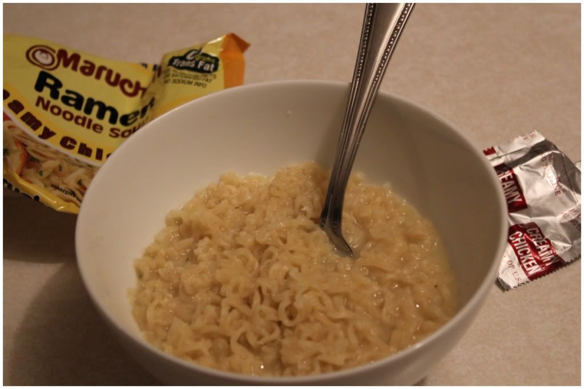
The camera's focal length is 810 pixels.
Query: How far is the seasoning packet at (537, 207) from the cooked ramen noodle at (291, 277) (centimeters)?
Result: 11.8 cm
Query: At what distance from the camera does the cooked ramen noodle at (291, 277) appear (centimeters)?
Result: 28.5 cm
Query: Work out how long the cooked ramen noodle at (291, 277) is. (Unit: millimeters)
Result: 111 mm
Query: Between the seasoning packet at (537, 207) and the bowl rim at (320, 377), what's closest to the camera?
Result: The bowl rim
